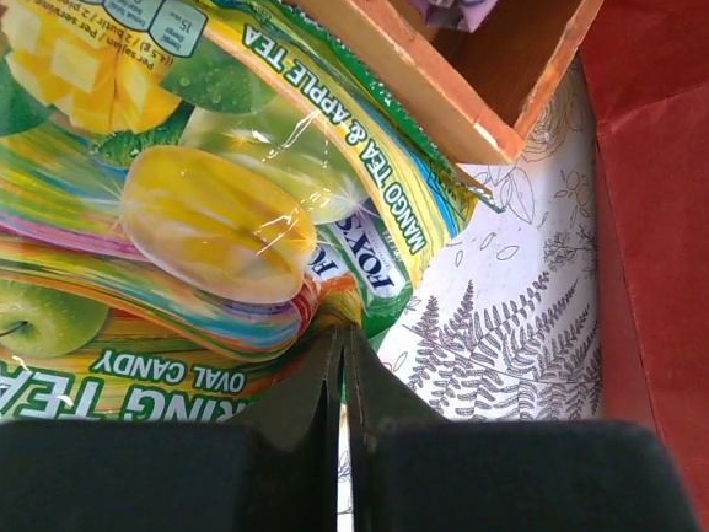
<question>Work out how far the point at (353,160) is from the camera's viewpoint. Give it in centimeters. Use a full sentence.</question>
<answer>The point at (353,160) sits 11.4 cm from the camera.</answer>
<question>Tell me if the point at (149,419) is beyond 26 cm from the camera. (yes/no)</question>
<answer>No</answer>
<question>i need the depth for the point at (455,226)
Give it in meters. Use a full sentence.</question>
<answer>The point at (455,226) has a depth from the camera of 0.139 m.</answer>
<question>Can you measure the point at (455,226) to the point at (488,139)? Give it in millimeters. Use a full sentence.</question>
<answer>The vector from the point at (455,226) to the point at (488,139) has a length of 29 mm.</answer>
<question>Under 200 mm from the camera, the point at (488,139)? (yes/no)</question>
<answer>Yes</answer>
